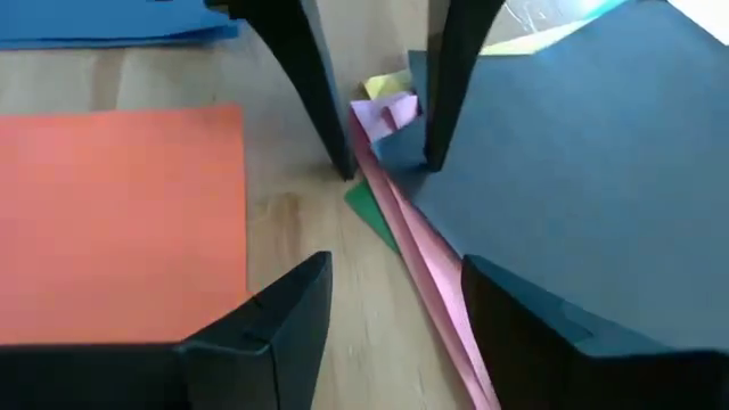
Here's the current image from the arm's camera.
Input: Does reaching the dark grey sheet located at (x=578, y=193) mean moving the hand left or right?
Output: For the dark grey sheet located at (x=578, y=193), it's right.
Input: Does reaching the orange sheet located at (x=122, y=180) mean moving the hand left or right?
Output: For the orange sheet located at (x=122, y=180), it's left.
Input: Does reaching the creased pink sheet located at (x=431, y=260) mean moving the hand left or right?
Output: For the creased pink sheet located at (x=431, y=260), it's right.
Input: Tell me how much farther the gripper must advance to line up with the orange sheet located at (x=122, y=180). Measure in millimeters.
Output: Approximately 46 millimeters.
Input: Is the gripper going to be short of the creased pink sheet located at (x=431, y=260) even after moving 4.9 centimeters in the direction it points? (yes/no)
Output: no
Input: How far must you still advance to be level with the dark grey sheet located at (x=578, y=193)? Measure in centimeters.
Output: I'd say 6.6 centimeters.
